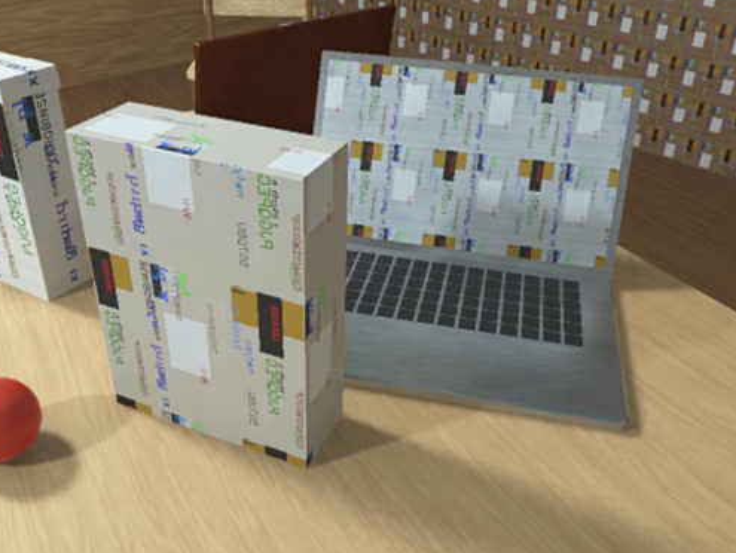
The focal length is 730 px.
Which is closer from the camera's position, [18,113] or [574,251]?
[18,113]

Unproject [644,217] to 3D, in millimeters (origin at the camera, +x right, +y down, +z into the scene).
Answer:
(1016, -216, 2687)

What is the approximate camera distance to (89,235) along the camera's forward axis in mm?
497

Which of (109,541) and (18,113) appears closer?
(109,541)

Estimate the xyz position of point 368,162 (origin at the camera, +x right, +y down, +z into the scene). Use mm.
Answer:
(0, -122, 778)

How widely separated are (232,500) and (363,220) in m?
0.37

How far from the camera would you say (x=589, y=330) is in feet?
2.19

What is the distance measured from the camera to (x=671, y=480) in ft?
1.75

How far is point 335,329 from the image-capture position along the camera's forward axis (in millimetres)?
515

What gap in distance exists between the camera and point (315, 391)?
0.51 meters

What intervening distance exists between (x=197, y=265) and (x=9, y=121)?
260mm

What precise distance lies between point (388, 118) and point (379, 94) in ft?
0.09

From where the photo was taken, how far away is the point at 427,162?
2.516 feet

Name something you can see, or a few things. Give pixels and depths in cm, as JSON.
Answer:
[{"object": "laptop", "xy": [482, 232], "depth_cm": 76.4}, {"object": "box", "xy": [219, 272], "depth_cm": 46.7}]

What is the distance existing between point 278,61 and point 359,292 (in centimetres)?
31.5

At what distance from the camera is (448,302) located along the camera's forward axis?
27.47 inches

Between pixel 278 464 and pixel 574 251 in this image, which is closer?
pixel 278 464

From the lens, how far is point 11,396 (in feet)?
1.66
